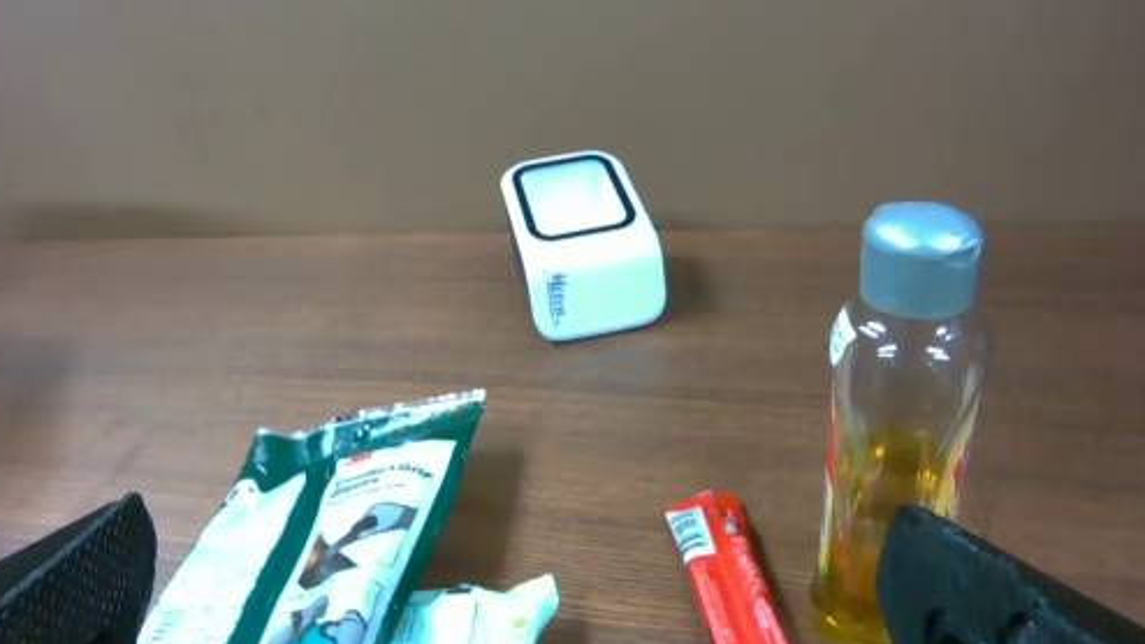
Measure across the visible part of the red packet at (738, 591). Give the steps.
Actual span ≈ 2.6 cm
Endpoints: (699, 605), (762, 583)
Apparent span = √((762 − 699)² + (605 − 583)²) = 67 px
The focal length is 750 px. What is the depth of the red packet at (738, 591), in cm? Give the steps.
Depth = focal length × actual span ÷ apparent span = 750 × 2.6 ÷ 67 = 29.1 cm
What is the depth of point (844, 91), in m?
0.549
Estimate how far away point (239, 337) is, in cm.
55.4
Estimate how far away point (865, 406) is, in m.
0.227
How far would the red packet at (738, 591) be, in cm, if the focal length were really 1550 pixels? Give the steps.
Depth = focal length × actual span ÷ apparent span = 1550 × 2.6 ÷ 67 = 60.1 cm
